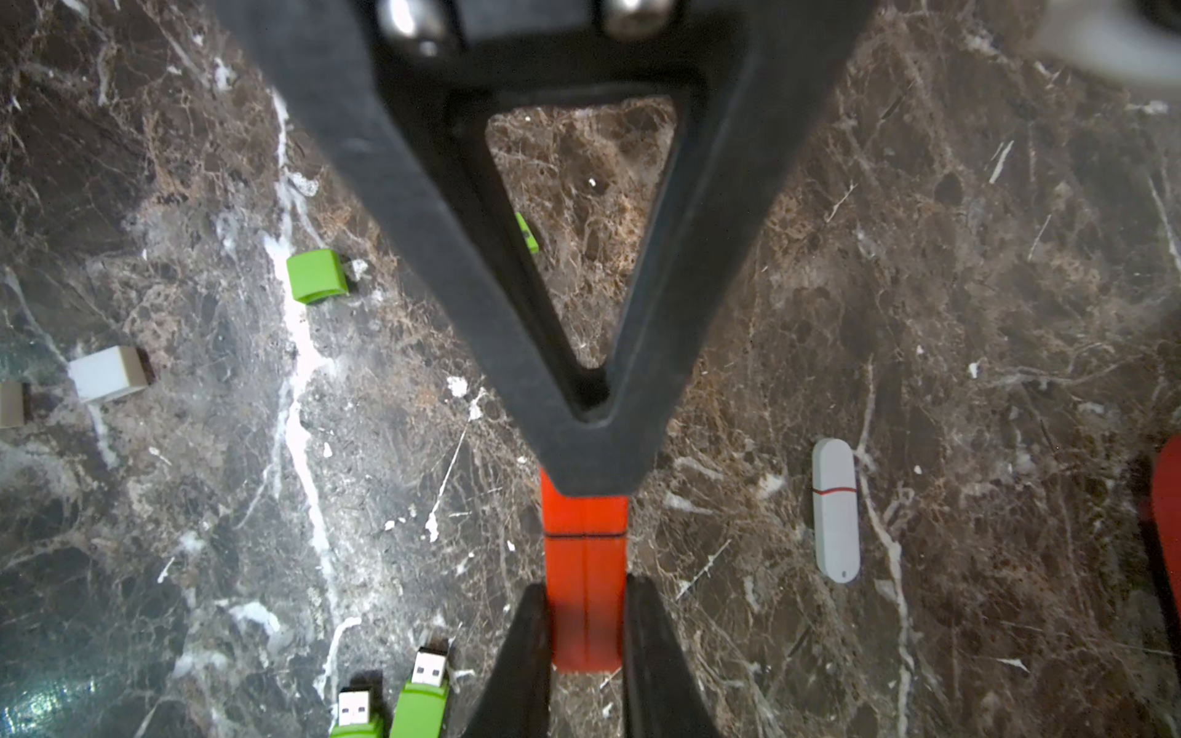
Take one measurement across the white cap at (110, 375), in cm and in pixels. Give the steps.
Real size ≈ 1.8 cm
Edges: (102, 349), (118, 397)
Size in the image = sqrt((118 - 102)^2 + (397 - 349)^2) = 51 px
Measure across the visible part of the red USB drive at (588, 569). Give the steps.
Real size ≈ 1.7 cm
Edges: (546, 572), (626, 568)
Size in the image = sqrt((626 - 546)^2 + (572 - 568)^2) = 80 px
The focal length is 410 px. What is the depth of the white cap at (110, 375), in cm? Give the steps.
Depth = focal length * real size / size in the image = 410 * 1.8 / 51 = 14.5 cm
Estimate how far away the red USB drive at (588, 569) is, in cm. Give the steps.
Depth = focal length * real size / size in the image = 410 * 1.7 / 80 = 8.7 cm
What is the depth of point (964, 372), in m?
0.209
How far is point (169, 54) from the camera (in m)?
0.172
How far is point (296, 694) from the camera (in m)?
0.166
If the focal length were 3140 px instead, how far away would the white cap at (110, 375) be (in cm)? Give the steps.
Depth = focal length * real size / size in the image = 3140 * 1.8 / 51 = 110.8 cm
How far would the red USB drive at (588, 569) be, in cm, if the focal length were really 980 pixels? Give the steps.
Depth = focal length * real size / size in the image = 980 * 1.7 / 80 = 20.8 cm
